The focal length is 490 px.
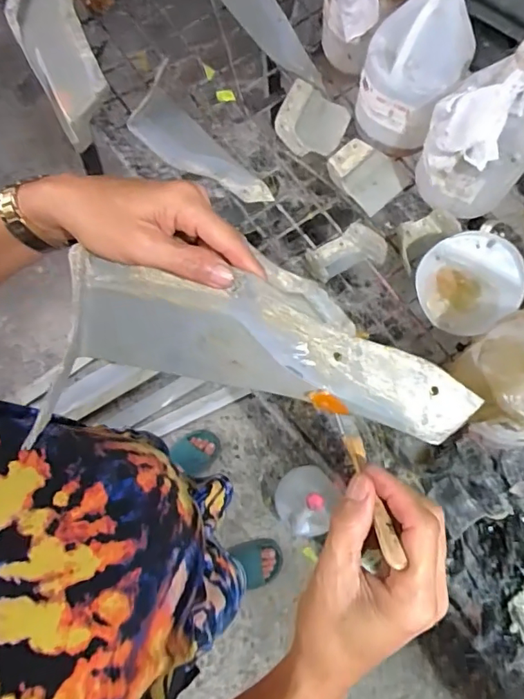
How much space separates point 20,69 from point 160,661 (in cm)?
231.6

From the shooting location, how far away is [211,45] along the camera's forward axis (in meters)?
0.97

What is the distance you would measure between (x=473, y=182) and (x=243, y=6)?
1.937 feet

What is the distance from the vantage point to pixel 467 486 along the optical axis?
71.4cm

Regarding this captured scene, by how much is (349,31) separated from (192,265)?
703 millimetres

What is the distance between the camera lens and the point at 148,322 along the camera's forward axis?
0.35m

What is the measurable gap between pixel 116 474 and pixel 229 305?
20.3cm

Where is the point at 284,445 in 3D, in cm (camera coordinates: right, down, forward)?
(6.9, 29.8, 153.8)

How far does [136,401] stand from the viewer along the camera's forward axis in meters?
1.55

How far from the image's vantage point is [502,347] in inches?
23.42

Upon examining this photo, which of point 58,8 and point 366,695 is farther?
point 366,695

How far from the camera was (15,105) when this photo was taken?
6.620 feet

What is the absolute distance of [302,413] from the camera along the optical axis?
1.54 meters

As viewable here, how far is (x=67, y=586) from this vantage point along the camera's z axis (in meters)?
0.32

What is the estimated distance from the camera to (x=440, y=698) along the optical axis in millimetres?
1343

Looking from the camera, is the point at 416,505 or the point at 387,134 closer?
the point at 416,505

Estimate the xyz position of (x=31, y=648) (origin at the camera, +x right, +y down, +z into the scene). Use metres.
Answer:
(-0.127, 0.165, 0.272)

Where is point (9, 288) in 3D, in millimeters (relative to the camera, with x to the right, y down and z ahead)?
(-877, -212, 1718)

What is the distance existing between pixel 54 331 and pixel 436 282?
1.30 metres

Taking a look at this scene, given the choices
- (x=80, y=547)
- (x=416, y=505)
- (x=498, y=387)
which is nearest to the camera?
(x=416, y=505)

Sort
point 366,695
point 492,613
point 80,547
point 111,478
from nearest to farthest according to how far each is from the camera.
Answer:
point 80,547 < point 111,478 < point 492,613 < point 366,695

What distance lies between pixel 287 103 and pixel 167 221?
0.69 meters

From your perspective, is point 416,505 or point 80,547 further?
point 80,547
